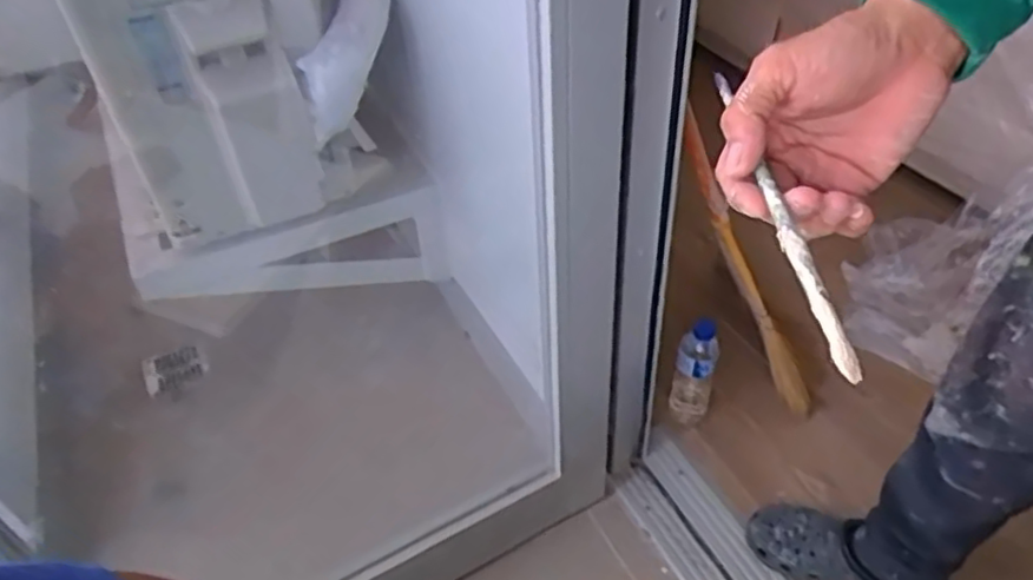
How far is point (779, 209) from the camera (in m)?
0.34
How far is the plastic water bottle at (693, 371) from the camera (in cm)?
116.0
